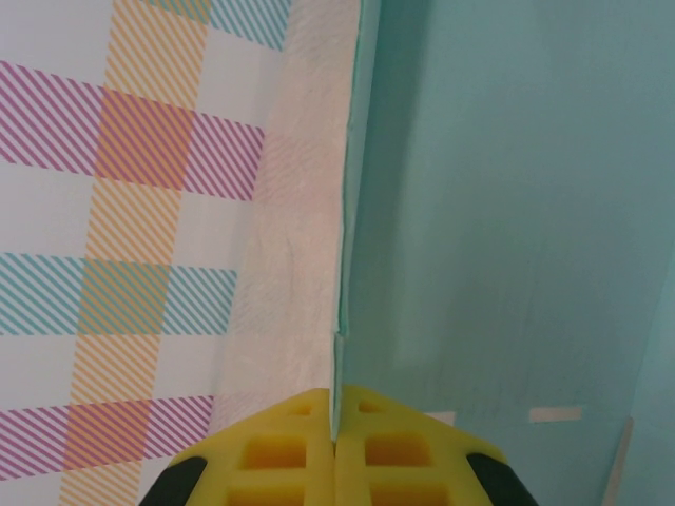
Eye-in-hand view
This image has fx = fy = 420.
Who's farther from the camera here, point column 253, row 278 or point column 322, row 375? point column 253, row 278
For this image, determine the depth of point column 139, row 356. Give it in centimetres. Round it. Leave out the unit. 49
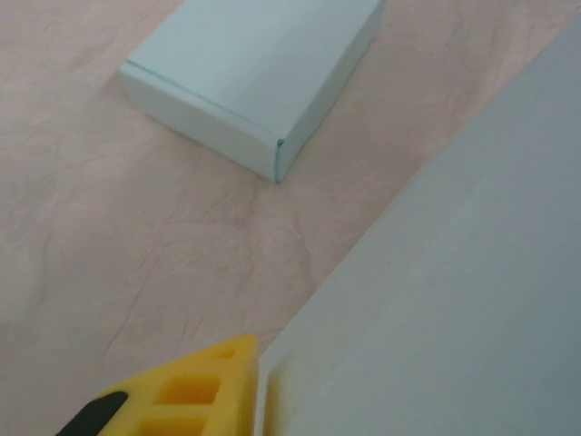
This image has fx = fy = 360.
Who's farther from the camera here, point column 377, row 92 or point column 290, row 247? point column 377, row 92
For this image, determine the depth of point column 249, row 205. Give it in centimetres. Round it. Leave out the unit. 21
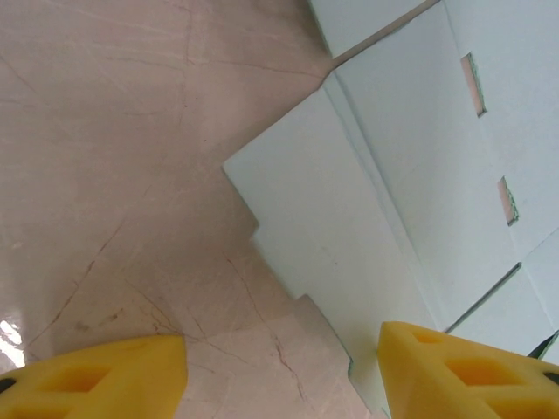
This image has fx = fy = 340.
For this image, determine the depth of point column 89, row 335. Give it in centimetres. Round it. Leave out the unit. 8
